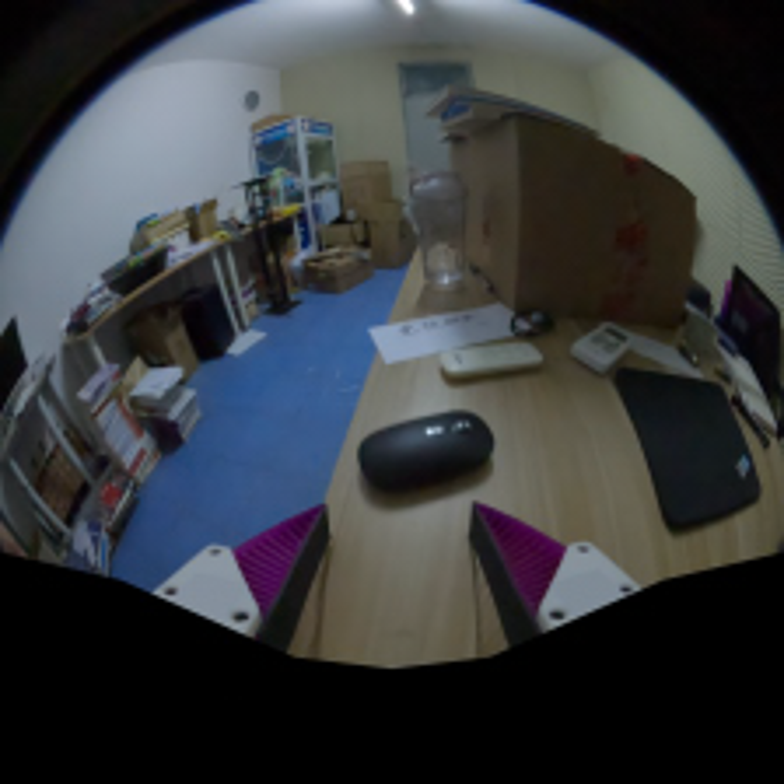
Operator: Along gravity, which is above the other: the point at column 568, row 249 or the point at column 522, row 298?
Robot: point at column 568, row 249
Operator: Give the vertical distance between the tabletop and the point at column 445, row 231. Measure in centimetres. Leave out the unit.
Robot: 10.8
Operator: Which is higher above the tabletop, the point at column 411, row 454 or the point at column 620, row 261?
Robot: point at column 620, row 261
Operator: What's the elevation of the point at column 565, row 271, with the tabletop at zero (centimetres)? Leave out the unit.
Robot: 7.9
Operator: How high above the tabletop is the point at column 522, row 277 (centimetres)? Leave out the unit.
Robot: 6.3
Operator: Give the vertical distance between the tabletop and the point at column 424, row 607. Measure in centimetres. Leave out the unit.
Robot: 0.0
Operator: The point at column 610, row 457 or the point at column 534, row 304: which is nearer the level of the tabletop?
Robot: point at column 610, row 457
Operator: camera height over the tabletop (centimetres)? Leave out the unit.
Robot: 19.4
